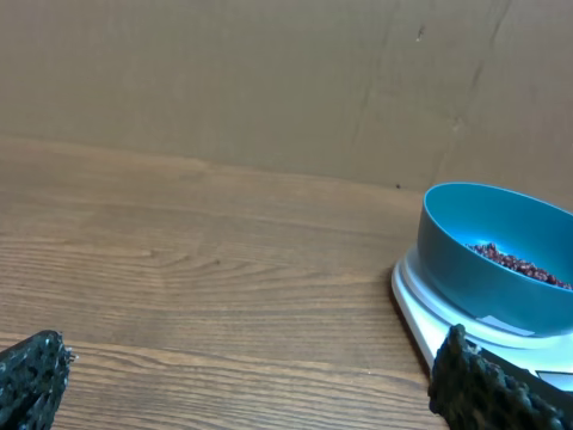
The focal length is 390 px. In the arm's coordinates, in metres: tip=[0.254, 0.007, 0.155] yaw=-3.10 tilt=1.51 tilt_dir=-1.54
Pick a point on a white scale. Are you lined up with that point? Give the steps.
White scale: pixel (559, 358)
Where the gripper would land if lowered straight down: below the picture
Error right in the picture ≈ 0.272 m
Error up in the picture ≈ 0.147 m
Picture right, in the arm's axes = (cos(yaw), sin(yaw)) = (cos(-3.10), sin(-3.10)) = (-0.999, -0.042)
Picture up, in the arm's axes = (-sin(yaw), cos(yaw)) = (0.042, -0.999)
Move = error right × picture right + error up × picture up = 0.272 × (-0.999, -0.042) + 0.147 × (0.042, -0.999) = (-0.266, -0.158) m
Goal = tip + move = (0.254, 0.007) + (-0.266, -0.158) = (-0.012, -0.151) m
Length of the move = √((-0.266)² + (-0.158)²) = 0.309 m
Lined up (within 0.02 m)? 0.309 ≥ 0.02, so no
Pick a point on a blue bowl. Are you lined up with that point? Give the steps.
Blue bowl: pixel (474, 214)
Where the gripper would land if lowered straight down: below the picture
Error right in the picture ≈ 0.247 m
Error up in the picture ≈ 0.286 m
Picture right, in the arm's axes = (cos(yaw), sin(yaw)) = (cos(-3.10), sin(-3.10)) = (-0.999, -0.042)
Picture up, in the arm's axes = (-sin(yaw), cos(yaw)) = (0.042, -0.999)
Move = error right × picture right + error up × picture up = 0.247 × (-0.999, -0.042) + 0.286 × (0.042, -0.999) = (-0.235, -0.296) m
Goal = tip + move = (0.254, 0.007) + (-0.235, -0.296) = (0.019, -0.289) m
Length of the move = √((-0.235)² + (-0.296)²) = 0.378 m
Lined up (within 0.02 m)? 0.378 ≥ 0.02, so no
